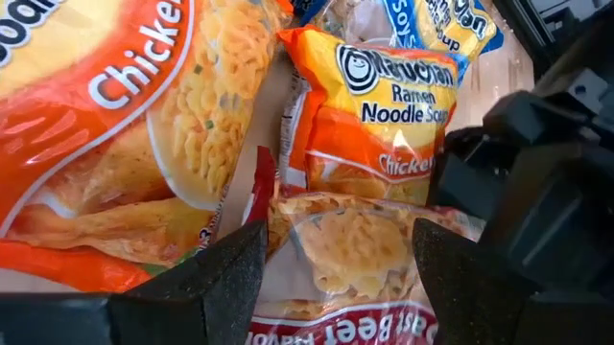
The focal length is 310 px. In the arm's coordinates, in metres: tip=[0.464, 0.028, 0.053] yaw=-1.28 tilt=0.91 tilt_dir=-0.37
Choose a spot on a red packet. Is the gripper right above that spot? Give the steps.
Red packet: pixel (355, 259)
Going straight down, the gripper lands at: (321, 233)
Error right in the picture ~ 0.014 m
Error up in the picture ~ -0.009 m
Picture right, in the arm's axes = (cos(yaw), sin(yaw)) = (cos(-1.28), sin(-1.28)) = (0.287, -0.958)
Picture up, in the arm's axes = (-sin(yaw), cos(yaw)) = (0.958, 0.287)
Move = error right * picture right + error up * picture up = 0.014 * (0.287, -0.958) + (-0.009) * (0.958, 0.287) = (-0.005, -0.016) m
Target = tip + move = (0.464, 0.028) + (-0.005, -0.016) = (0.459, 0.012) m
Length of the move = sqrt((-0.005)**2 + (-0.016)**2) = 0.017 m
Lined up (within 0.02 m)? 0.017 < 0.02, so yes
